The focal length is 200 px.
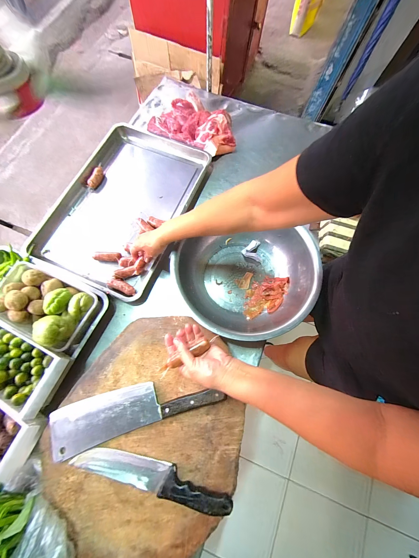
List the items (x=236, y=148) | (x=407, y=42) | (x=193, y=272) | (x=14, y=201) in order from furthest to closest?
1. (x=14, y=201)
2. (x=407, y=42)
3. (x=236, y=148)
4. (x=193, y=272)

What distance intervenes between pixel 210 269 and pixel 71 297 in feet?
1.271

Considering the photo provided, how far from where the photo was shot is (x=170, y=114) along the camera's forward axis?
0.737m

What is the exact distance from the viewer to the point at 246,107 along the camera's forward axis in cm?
83.5

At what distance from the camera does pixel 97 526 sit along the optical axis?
37.5 centimetres

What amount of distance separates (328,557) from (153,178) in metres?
1.970

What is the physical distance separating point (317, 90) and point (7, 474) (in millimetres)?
2085

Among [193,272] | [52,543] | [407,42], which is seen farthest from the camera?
[407,42]

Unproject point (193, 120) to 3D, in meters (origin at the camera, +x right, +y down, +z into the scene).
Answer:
(-0.056, -0.567, 0.721)

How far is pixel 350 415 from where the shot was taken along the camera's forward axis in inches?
10.66

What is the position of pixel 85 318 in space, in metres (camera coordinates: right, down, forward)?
(-0.315, 0.100, 0.513)

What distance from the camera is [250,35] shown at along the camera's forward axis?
1383mm

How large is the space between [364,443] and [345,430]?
0.020m

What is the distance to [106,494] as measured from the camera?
15.36 inches

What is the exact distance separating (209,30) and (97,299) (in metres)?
0.983

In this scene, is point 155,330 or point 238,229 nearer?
point 238,229

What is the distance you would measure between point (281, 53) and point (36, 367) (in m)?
2.771

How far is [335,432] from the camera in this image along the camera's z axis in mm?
267

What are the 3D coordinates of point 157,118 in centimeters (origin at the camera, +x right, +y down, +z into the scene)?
(-18.6, -57.3, 72.2)

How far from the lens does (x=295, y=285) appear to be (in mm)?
571

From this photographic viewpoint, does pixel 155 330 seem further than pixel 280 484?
No

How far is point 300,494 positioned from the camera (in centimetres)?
123.2

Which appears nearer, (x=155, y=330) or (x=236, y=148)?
(x=155, y=330)
